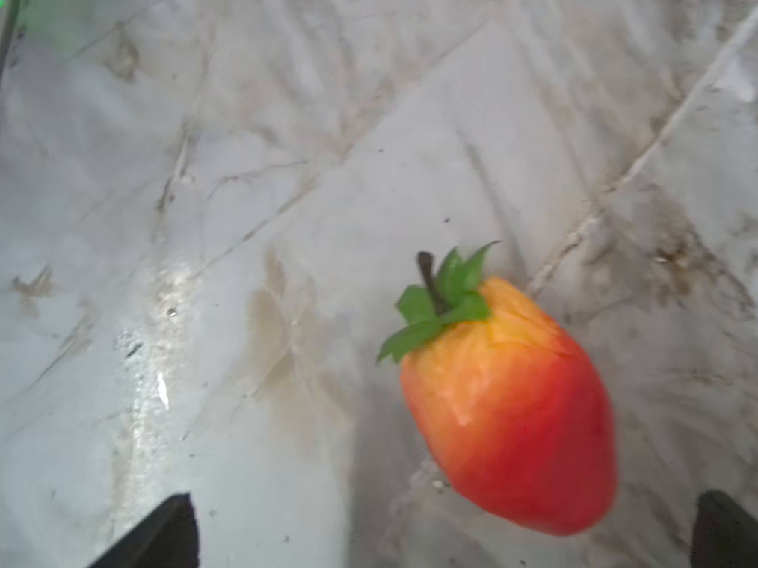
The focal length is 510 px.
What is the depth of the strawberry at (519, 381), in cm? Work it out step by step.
True span ≈ 4.6 cm
Opposite edges: (423, 436), (580, 347)
Apparent span = √((580 - 423)² + (436 - 347)²) = 180 px
Depth = focal length · true span / apparent span = 510 · 4.6 / 180 = 13.0 cm
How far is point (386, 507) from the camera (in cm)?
15.9
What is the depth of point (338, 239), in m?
0.176
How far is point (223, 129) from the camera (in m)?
0.180
